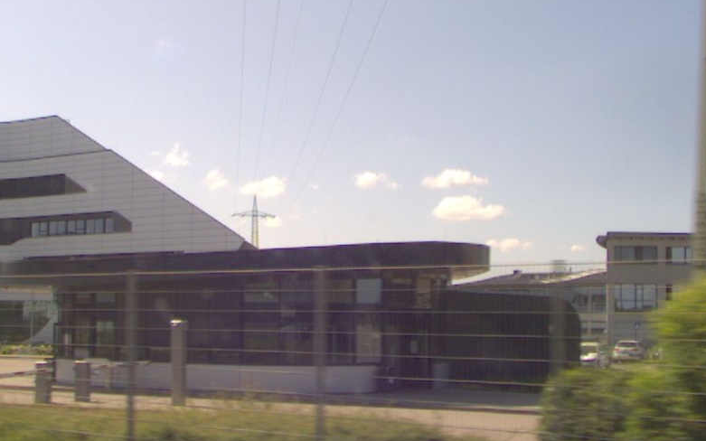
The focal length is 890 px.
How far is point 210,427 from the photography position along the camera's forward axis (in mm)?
10305

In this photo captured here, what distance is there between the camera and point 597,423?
980 cm

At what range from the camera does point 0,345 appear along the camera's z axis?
431 inches

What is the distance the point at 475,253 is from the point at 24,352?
21.9m

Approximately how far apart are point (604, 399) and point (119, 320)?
18.0ft

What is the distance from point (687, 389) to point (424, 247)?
2101cm

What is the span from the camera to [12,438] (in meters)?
10.8

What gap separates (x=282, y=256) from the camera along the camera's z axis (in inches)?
1149

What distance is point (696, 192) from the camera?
36.1ft

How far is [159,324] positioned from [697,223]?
652 centimetres

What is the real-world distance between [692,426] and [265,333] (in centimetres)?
423

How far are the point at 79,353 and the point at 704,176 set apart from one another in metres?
7.82

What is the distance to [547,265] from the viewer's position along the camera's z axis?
7.68 m

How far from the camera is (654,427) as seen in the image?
9012mm

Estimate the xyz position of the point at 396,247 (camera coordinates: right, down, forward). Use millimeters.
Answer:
(1367, 867, 28895)

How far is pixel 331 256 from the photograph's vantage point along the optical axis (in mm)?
28683

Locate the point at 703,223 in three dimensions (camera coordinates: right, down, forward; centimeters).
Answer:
(421, 6, 1105)

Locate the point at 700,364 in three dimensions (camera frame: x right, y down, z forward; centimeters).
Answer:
(307, 125, 803)
